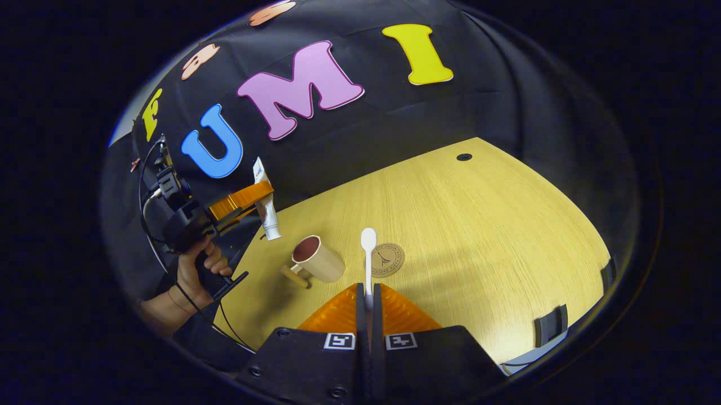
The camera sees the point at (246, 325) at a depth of 34.8 cm.
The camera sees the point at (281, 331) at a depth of 6.3 cm.
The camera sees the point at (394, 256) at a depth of 35.4 cm.
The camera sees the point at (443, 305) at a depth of 22.4 cm.
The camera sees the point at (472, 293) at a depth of 21.3 cm.
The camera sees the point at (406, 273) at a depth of 30.9 cm.
